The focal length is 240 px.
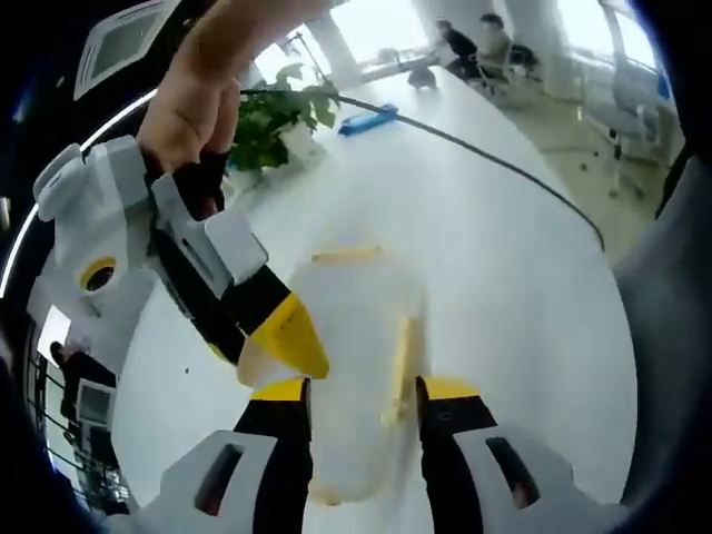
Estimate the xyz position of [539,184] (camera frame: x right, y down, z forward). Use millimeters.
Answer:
(244, -115, 244)

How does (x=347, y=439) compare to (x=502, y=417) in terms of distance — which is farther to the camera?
(x=347, y=439)

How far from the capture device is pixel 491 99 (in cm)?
217.6

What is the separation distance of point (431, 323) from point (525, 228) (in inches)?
6.08

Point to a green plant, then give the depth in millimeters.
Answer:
(273, 122), 456 millimeters

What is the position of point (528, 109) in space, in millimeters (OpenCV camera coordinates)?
(2019, -1917, 1828)

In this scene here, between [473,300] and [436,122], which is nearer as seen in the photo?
[473,300]

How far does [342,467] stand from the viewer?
149mm

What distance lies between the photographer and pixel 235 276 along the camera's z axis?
0.088m

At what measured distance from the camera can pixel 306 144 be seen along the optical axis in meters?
0.521

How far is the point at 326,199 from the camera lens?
1.357 ft

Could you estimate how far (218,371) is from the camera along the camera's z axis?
269 millimetres

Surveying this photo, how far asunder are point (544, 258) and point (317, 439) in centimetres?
28.2

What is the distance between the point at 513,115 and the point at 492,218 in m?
2.799

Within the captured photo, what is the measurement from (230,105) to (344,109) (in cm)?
100.8

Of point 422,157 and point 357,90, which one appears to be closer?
point 422,157

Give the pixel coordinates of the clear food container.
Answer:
(362, 367)

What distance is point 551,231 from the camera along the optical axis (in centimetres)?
20.0

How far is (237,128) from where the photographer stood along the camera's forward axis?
42.8 centimetres
